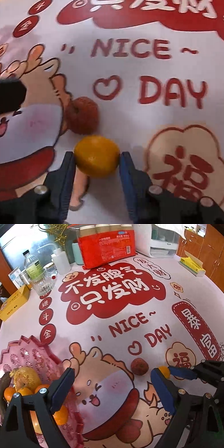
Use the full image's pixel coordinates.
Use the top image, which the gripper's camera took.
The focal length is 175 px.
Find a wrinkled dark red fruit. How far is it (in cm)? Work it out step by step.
Position in the image: (83, 116)
Endpoints: (67, 115), (99, 115)
Apparent span = 99 - 67 = 32 px
Physical span ~ 2.7 cm
Distance = focal length * physical span / apparent span = 175 * 2.7 / 32 = 14.8 cm
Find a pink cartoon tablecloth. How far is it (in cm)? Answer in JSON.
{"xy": [196, 143], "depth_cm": 13.0}
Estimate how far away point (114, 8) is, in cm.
23.6
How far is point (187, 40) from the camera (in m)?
0.178
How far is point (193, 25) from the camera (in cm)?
18.7
